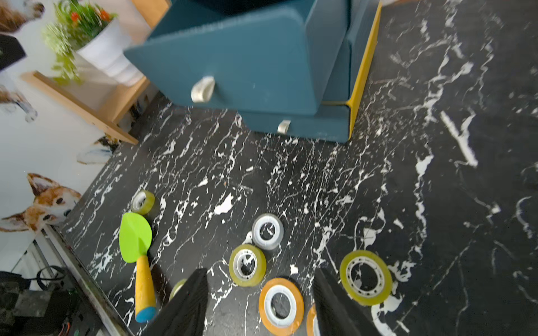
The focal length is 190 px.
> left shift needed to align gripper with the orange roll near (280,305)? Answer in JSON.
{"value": false}
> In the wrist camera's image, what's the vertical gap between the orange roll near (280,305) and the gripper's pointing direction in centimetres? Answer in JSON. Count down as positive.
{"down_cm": 15.2}
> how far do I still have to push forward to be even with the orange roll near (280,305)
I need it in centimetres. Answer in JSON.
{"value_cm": 7.4}
